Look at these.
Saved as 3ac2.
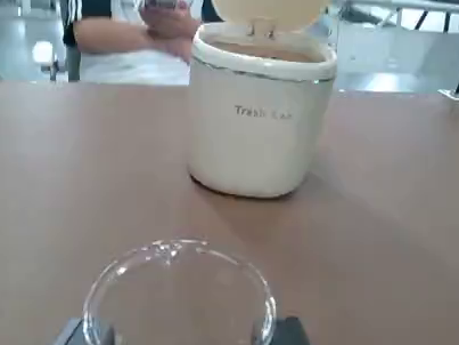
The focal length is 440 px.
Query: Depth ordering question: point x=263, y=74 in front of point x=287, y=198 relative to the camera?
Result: yes
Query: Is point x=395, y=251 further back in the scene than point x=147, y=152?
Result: no
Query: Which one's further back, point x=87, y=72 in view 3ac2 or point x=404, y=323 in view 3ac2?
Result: point x=87, y=72 in view 3ac2
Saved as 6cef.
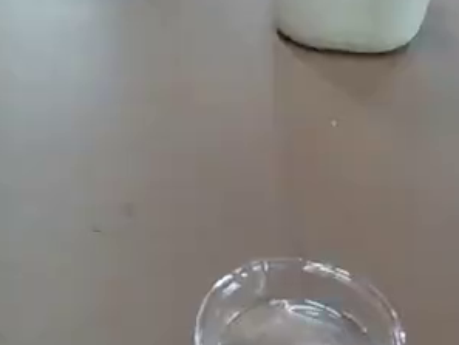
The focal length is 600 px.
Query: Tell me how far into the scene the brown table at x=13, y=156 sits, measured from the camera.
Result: 355 millimetres
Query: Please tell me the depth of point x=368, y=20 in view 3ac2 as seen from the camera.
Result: 3662 millimetres
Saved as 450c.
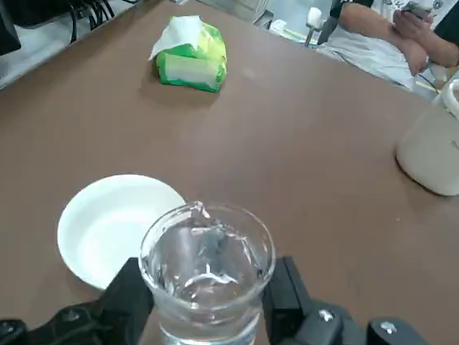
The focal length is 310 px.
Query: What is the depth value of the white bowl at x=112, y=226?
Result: 315 millimetres
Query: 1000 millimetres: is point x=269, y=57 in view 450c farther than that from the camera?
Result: no
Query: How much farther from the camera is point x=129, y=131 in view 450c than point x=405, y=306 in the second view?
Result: 162 millimetres
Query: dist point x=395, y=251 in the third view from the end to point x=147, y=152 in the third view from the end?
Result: 272 millimetres
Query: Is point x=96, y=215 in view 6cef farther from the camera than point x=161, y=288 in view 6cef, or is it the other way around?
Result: point x=96, y=215 in view 6cef
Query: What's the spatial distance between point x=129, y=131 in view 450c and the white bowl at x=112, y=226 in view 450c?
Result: 157 millimetres
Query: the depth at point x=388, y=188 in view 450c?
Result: 486 millimetres
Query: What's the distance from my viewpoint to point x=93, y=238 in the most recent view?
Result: 302 millimetres
